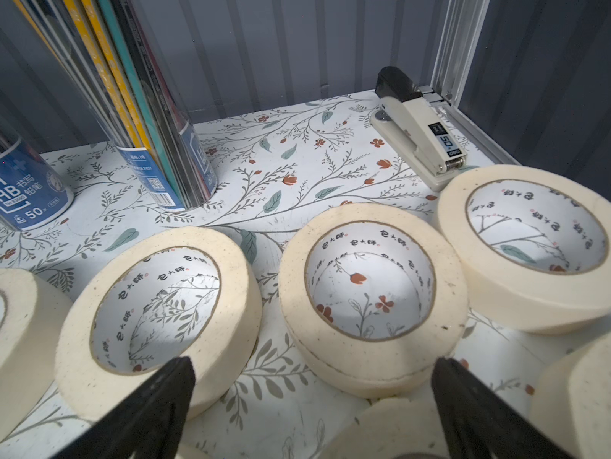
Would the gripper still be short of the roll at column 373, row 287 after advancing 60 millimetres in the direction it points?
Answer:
Yes
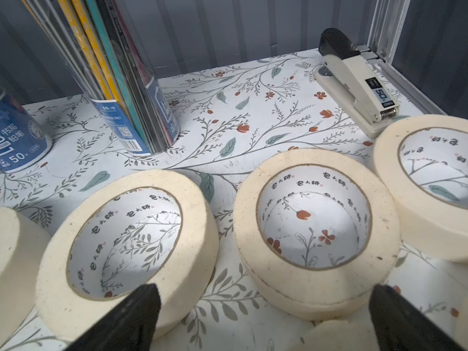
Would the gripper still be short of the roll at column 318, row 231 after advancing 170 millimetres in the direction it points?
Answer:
No
